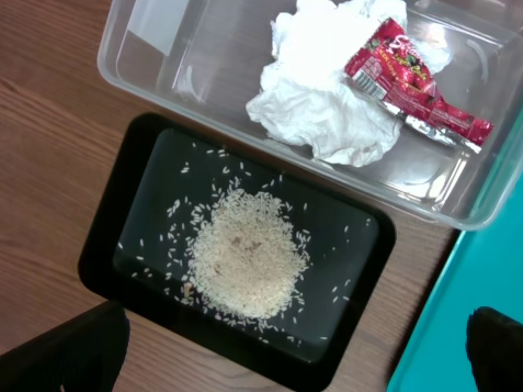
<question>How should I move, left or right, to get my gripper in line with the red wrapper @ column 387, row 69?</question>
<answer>right</answer>
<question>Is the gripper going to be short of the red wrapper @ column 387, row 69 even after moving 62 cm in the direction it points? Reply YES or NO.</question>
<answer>NO</answer>
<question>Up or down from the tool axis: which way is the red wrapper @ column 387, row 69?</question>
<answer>up</answer>
